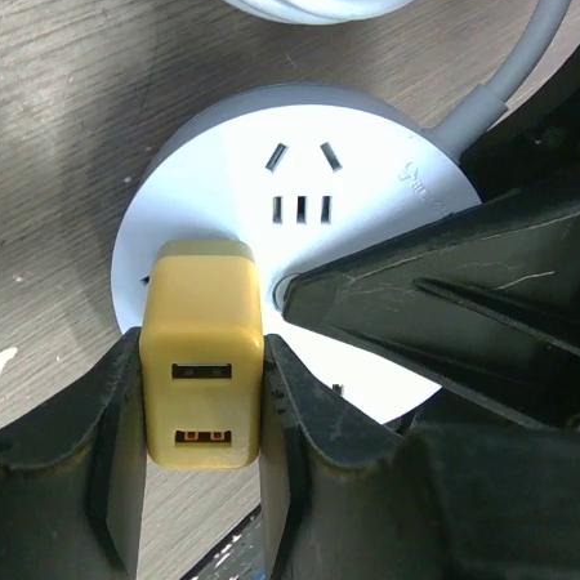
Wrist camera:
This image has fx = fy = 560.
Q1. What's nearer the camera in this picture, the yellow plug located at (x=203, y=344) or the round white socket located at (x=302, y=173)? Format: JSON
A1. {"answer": "yellow plug"}

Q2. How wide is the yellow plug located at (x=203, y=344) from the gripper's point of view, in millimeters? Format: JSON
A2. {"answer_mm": 25}

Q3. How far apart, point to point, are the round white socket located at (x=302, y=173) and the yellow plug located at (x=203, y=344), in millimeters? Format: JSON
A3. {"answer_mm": 57}

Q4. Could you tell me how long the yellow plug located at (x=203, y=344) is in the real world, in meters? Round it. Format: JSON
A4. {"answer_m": 0.05}

